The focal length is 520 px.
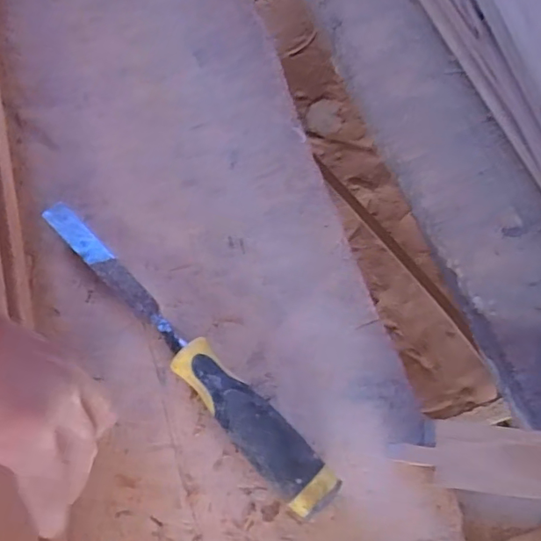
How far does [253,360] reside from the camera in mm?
349

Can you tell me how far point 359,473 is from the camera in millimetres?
327

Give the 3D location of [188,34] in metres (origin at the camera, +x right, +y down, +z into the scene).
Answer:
(-0.069, -0.199, 0.441)

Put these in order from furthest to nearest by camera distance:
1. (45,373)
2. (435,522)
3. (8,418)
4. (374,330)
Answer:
1. (374,330)
2. (435,522)
3. (45,373)
4. (8,418)

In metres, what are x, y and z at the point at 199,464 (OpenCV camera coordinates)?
(-0.044, 0.120, 0.326)

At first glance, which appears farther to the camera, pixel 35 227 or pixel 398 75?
pixel 398 75

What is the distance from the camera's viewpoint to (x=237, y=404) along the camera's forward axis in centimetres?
31.3

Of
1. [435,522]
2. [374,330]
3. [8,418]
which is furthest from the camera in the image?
[374,330]

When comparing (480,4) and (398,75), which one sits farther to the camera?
(398,75)

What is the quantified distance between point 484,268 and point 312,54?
108.4 cm

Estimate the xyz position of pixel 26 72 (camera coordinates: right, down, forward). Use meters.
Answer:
(-0.198, -0.161, 0.425)

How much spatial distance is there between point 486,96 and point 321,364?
243 mm

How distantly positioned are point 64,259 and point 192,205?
9.8cm

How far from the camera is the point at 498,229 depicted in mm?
385

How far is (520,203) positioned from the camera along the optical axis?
0.387m

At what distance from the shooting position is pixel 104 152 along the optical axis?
0.404 m

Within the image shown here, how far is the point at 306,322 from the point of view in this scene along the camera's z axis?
0.358 metres

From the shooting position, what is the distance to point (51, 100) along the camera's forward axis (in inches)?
16.53

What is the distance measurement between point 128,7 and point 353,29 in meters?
0.194

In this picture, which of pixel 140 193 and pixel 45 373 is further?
pixel 140 193

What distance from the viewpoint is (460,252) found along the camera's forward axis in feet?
1.245

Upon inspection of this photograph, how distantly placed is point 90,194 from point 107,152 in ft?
0.127

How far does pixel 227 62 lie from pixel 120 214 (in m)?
0.158
